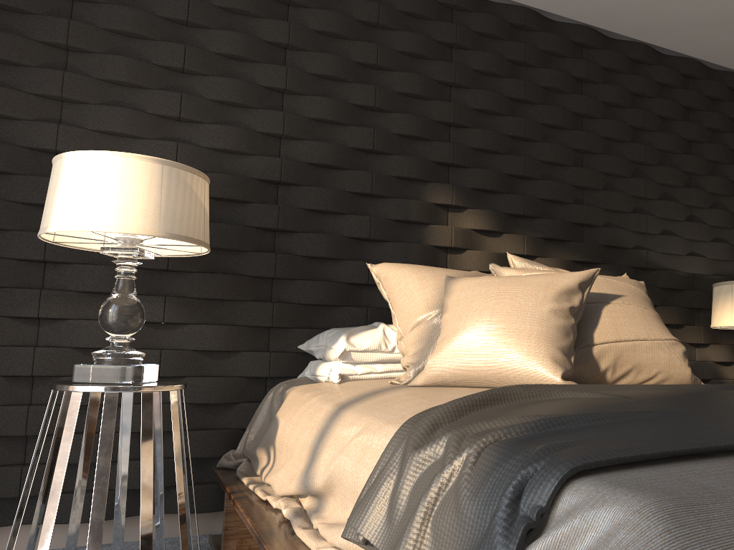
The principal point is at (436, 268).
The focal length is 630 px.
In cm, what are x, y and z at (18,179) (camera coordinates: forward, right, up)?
(221, -146, 31)

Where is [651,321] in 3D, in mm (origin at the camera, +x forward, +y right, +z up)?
(2051, 701, -173)

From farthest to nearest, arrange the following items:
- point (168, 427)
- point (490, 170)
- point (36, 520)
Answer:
point (490, 170) > point (168, 427) > point (36, 520)

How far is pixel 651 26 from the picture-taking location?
3.43 metres

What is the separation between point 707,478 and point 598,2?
9.62ft

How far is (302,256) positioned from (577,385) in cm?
147

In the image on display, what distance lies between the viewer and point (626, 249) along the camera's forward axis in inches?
134

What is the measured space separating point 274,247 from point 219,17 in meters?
0.97

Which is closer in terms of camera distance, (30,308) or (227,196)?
(30,308)

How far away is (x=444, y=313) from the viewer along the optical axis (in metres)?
1.99

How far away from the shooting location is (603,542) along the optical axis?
71 cm

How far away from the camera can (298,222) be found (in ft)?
8.61

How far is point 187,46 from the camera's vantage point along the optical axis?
249cm

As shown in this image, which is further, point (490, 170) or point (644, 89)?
point (644, 89)

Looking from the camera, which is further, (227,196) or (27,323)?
(227,196)

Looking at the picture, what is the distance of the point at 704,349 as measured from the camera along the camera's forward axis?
3.60m

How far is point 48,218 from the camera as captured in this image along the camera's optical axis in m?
1.72

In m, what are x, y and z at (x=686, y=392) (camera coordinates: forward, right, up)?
(1.53, 0.61, -0.30)

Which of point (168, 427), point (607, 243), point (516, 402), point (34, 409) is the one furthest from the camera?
point (607, 243)

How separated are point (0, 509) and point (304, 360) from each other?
3.67 feet

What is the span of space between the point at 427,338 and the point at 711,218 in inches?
94.3

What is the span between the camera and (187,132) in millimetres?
2491

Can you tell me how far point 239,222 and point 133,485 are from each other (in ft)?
3.43
